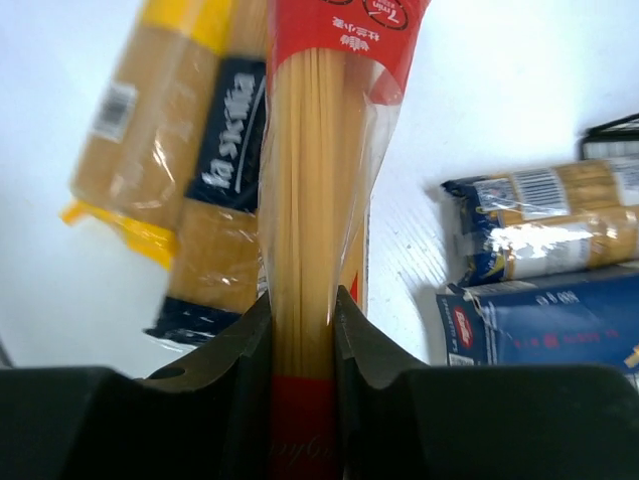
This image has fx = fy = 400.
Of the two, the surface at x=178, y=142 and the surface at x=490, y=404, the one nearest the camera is the surface at x=490, y=404.
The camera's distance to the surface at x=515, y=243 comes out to 24.6 centimetres.
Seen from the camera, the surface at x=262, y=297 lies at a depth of 12.8 centimetres.
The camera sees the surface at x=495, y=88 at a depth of 29.0 centimetres.
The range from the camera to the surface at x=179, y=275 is 25.4 centimetres.
